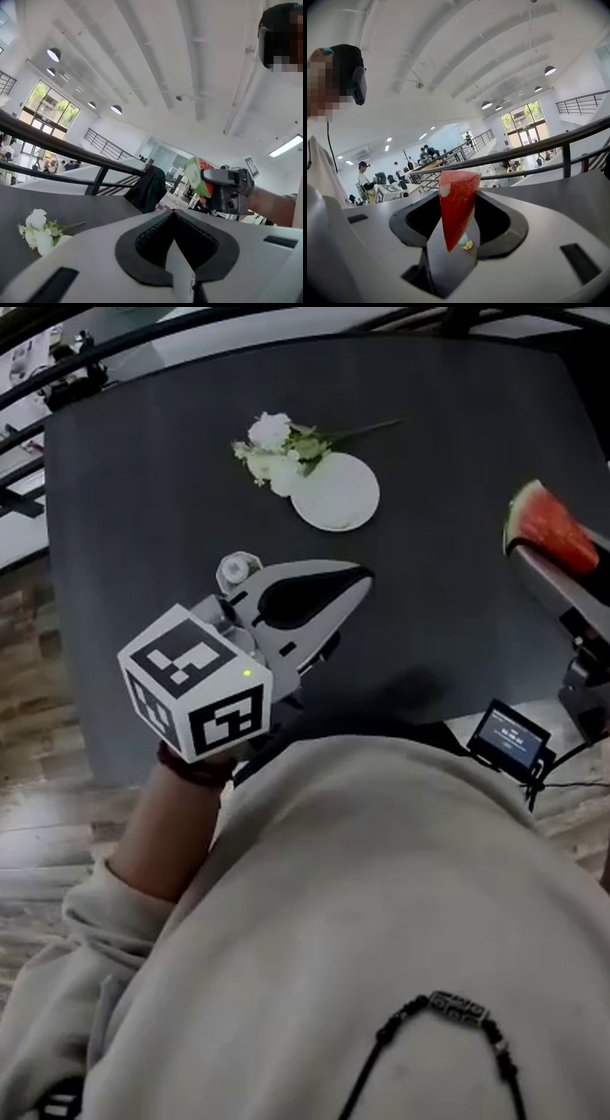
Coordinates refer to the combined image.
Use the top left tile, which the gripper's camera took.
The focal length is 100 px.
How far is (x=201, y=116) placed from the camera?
3368 millimetres

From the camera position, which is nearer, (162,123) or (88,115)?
(162,123)

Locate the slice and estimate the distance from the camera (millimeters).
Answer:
(196,176), 183 millimeters

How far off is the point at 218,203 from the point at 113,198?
2.706ft

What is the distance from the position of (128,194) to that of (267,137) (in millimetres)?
3744

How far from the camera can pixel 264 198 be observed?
148 mm

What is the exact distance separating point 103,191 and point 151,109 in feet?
13.205

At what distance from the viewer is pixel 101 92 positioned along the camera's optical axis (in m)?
5.186

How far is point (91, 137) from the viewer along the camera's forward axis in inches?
233.05

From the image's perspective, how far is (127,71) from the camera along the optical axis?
3424mm

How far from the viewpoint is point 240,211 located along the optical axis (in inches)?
5.96

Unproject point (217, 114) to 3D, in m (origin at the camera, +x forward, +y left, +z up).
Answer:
(2.759, -2.073, 1.241)

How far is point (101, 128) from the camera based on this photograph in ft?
19.625

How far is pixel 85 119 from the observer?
19.005 ft

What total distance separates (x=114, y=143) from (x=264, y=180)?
6496mm

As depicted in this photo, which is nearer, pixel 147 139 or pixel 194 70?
pixel 194 70

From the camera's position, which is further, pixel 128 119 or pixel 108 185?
pixel 128 119

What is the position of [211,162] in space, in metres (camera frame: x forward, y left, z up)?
(3.030, -1.991, -0.361)
